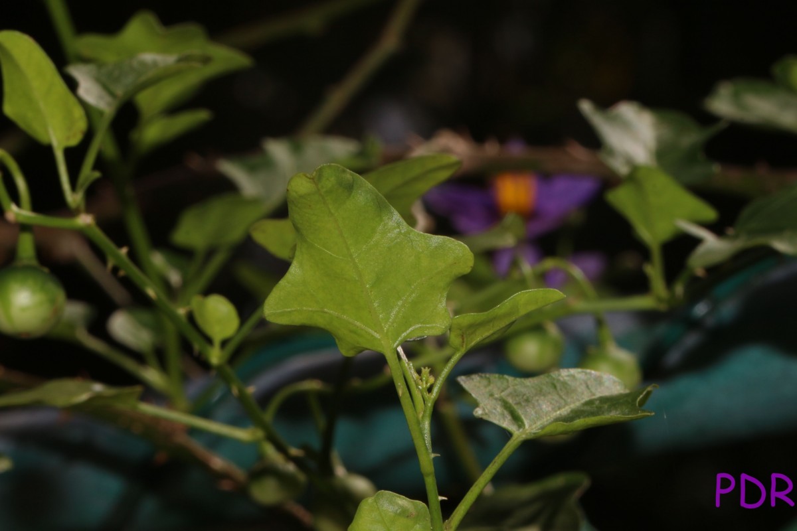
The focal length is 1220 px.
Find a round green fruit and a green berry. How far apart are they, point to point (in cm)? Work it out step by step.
Round green fruit: pixel (535, 350), depth ≈ 22.5 cm
Green berry: pixel (614, 364), depth ≈ 21.8 cm
Gap in the image plane ≈ 1.3 cm
Depth gap = 22.5 − 21.8 = 0.7 cm
Distance = √(gap in the image plane² + depth gap²) = √(1.3² + 0.7²) = 1.5 cm
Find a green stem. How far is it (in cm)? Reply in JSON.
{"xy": [200, 423], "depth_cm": 19.4}
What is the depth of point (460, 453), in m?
0.232
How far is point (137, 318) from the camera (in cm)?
26.3
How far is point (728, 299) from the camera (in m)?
0.237
